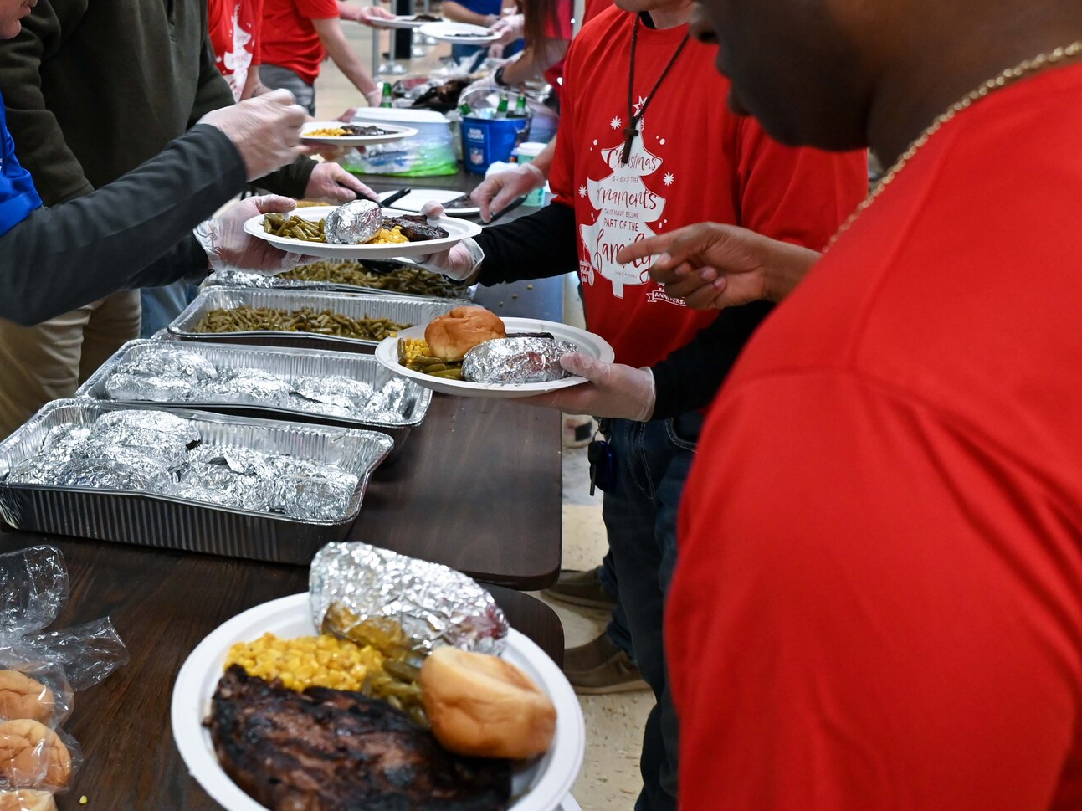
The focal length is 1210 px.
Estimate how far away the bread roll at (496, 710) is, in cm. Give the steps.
Opposite edges: (422, 703), (552, 703)
Real size ≈ 10.0 cm
Size in pixels = 552 - 422 = 130 px
Depth = focal length × real size / size in pixels = 1210 × 10.0 / 130 = 93.1 cm
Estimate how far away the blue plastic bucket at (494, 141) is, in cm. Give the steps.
Opposite edges: (460, 132), (526, 132)
Real size ≈ 20.7 cm
Size in pixels = 526 - 460 = 66 px
Depth = focal length × real size / size in pixels = 1210 × 20.7 / 66 = 379.5 cm
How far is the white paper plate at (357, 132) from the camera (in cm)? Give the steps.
Opposite edges: (301, 131), (413, 135)
Real size ≈ 34.5 cm
Size in pixels = √((413 - 301)² + (135 - 131)²) = 112 px
Depth = focal length × real size / size in pixels = 1210 × 34.5 / 112 = 372.7 cm
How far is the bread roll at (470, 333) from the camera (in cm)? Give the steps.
Opposite edges: (431, 354), (499, 317)
Real size ≈ 11.6 cm
Size in pixels = √((499 - 431)² + (354 - 317)²) = 77 px
Depth = focal length × real size / size in pixels = 1210 × 11.6 / 77 = 182.3 cm
